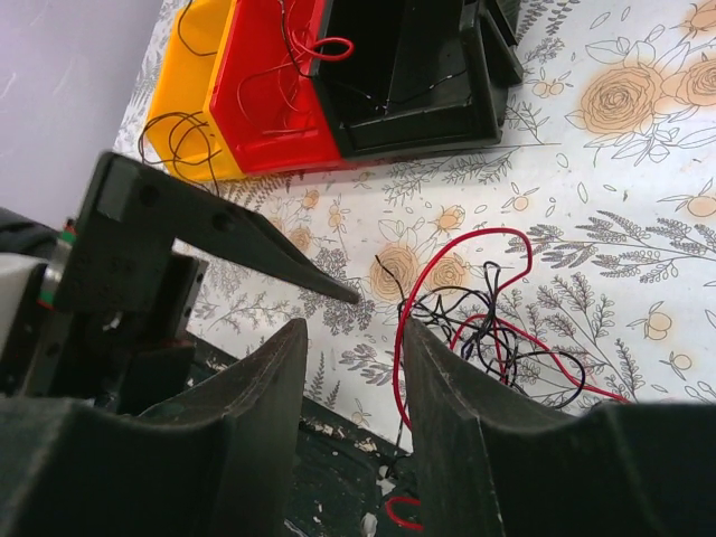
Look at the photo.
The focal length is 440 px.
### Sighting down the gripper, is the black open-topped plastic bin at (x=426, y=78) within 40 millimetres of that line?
Nope.

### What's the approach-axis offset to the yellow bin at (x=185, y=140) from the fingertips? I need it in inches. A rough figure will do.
13

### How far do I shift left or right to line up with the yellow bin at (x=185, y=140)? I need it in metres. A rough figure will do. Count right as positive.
-0.19

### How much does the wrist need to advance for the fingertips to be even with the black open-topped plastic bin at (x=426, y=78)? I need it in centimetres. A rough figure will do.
24

